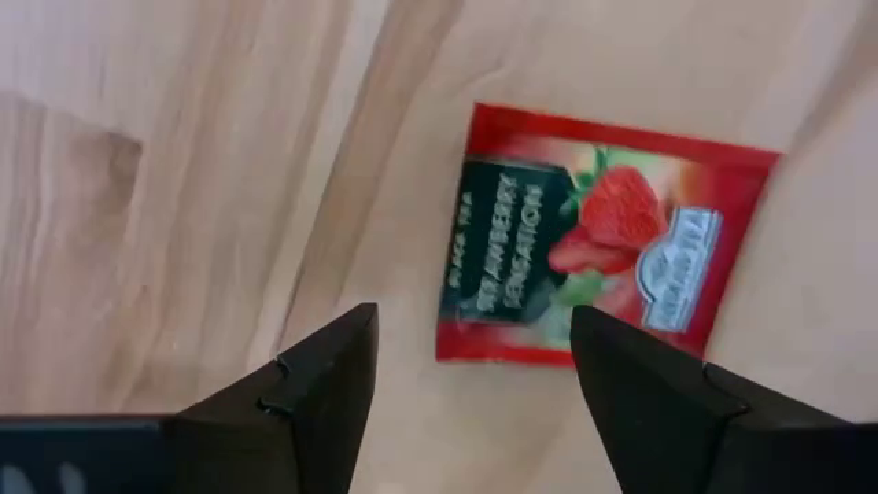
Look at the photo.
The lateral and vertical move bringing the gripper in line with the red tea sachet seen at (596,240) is 29 millimetres right and 19 millimetres up.
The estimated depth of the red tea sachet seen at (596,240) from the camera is 112 millimetres.
